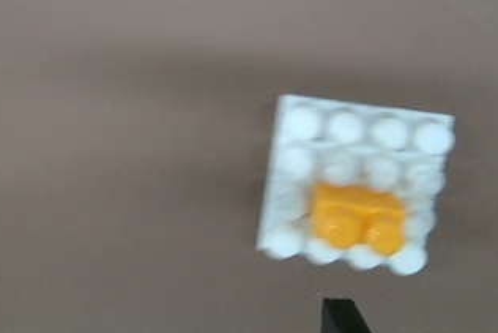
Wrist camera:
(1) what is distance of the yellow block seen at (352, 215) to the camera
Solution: 432 millimetres
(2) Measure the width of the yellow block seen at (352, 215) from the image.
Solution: 64 millimetres
